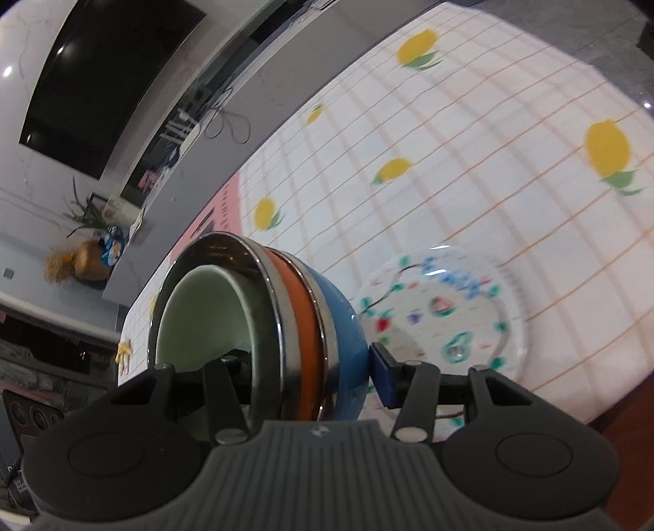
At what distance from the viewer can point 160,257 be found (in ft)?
6.275

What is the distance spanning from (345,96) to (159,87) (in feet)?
4.687

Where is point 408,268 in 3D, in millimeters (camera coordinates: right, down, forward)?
(66, -6, 232)

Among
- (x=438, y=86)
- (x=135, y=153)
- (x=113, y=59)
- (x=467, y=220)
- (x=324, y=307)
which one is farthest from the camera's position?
(x=135, y=153)

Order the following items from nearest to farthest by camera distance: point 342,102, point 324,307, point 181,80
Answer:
point 324,307
point 342,102
point 181,80

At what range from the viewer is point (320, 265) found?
0.330m

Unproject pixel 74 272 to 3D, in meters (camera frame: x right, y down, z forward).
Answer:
(-1.984, -0.028, 1.854)

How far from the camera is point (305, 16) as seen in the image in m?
1.073

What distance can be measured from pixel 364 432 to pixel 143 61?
5.535 feet

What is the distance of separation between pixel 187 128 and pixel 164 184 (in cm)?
34.1

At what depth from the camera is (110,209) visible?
1.698 metres

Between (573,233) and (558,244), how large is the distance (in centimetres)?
1.6

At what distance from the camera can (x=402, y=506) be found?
3.7 cm

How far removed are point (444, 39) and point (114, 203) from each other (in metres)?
2.104

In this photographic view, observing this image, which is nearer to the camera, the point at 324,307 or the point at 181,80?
the point at 324,307

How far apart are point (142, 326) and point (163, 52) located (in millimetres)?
1275

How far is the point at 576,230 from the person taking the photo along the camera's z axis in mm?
166

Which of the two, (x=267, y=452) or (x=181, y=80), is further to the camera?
(x=181, y=80)

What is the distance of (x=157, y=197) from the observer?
1544mm

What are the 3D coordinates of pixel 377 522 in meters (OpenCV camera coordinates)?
(0.008, 0.037, 0.034)

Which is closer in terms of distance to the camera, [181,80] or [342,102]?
[342,102]

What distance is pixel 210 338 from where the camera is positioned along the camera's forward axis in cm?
16.0

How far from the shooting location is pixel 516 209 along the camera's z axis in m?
0.204
